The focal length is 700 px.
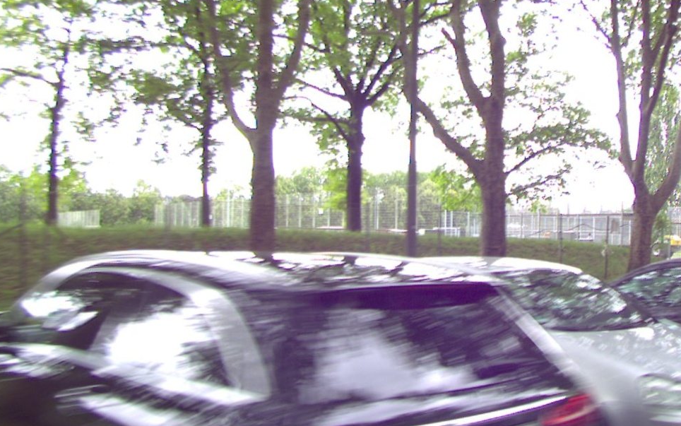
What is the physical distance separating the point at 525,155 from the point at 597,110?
17.1 ft

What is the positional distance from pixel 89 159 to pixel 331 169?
9.58 meters

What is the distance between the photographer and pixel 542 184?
33839 millimetres

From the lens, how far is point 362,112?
102 feet

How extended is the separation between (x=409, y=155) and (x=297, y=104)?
15311 mm

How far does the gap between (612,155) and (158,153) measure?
2040cm

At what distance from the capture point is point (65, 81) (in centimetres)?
2751

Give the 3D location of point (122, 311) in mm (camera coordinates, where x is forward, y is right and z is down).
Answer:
(3161, -916, 406)

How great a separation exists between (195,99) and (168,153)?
5.81 m

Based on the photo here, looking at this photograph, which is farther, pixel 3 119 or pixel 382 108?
pixel 382 108

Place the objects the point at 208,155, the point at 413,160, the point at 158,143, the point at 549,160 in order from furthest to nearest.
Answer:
the point at 549,160 → the point at 158,143 → the point at 208,155 → the point at 413,160

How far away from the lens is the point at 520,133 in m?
35.8

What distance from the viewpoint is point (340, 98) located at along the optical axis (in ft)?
107

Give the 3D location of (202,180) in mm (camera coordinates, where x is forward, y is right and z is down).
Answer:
(24011, -4401, -1003)

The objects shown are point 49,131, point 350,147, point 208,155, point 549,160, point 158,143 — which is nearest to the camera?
point 208,155

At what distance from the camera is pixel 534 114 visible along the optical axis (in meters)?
33.8

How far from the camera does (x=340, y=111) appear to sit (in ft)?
106

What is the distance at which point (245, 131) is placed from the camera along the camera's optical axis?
15.6 m

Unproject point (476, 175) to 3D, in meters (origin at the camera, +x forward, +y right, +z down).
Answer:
(18.60, 3.68, -0.98)

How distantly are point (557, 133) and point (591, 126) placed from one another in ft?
5.82

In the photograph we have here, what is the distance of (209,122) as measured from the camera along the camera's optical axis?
2371cm

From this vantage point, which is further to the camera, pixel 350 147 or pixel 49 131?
pixel 350 147

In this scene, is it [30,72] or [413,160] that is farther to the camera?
[30,72]
